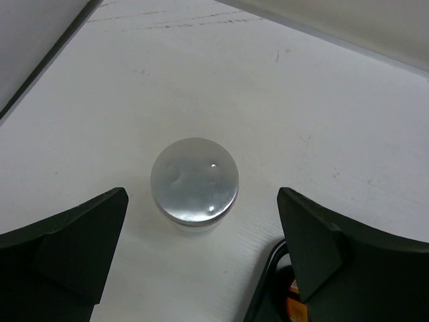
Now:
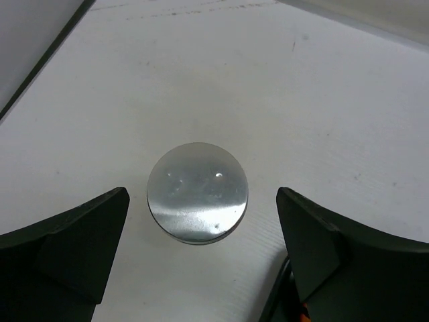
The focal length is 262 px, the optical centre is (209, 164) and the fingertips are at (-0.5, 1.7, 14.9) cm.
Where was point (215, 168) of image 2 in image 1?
[211, 159]
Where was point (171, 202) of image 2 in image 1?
[173, 191]
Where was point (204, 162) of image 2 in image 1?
[201, 154]
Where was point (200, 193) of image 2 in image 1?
[197, 182]
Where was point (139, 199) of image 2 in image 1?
[135, 198]
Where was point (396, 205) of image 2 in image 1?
[371, 201]
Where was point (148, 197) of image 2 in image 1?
[152, 188]
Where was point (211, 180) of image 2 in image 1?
[207, 171]
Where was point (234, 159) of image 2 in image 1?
[228, 153]
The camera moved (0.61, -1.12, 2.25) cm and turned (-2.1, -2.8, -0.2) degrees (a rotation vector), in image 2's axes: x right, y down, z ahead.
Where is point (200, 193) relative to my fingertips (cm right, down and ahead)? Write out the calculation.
Same point in image 1: (197, 182)
Lens distortion: small
Without the rotation = (197, 182) rotated by (2.1, 2.8, 0.2) degrees = (210, 172)
Shift in y = 172 - 193 = -21 px
Pixels from centre = 172 - 164 = 8 px
Depth = (focal length · move down - pixels from centre · move ahead) / shift = (262 · (-1.12) - 8 · 2.25) / (-21) = (-293.44 - 18) / (-21) = -311.44 / (-21) = 14.8 cm
Right of the camera = (x - centre x) · depth / focal length = (200 - 209) · 14.8 / 262 = -0.5 cm
Down from the camera = (y - centre y) · depth / focal length = (193 - 164) · 14.8 / 262 = 1.6 cm
From the fingertips = (right, down, depth) - fingertips = (-0.5, 1.6, 14.8) - (-0.5, 1.7, 14.9) = (0.0, -0.1, -0.1) cm
Between the fingers? yes
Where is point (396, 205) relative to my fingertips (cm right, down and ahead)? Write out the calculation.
Same point in image 1: (371, 201)
Lens distortion: small
Without the rotation = (371, 201) rotated by (2.1, 2.8, 0.2) degrees = (388, 193)
Shift in y = 193 - 205 = -12 px
Pixels from centre = 193 - 164 = 29 px
Depth = (focal length · move down - pixels from centre · move ahead) / shift = (262 · (-1.12) - 29 · 2.25) / (-12) = (-293.44 - 65.25) / (-12) = -358.69 / (-12) = 29.9 cm
Right of the camera ≈ 21.7 cm
Down from the camera ≈ 4.7 cm
From the fingertips = (right, down, depth) - fingertips = (21.7, 4.7, 29.9) - (-0.5, 1.7, 14.9) = (22.2, 3.0, 15.0) cm
Between the fingers? no
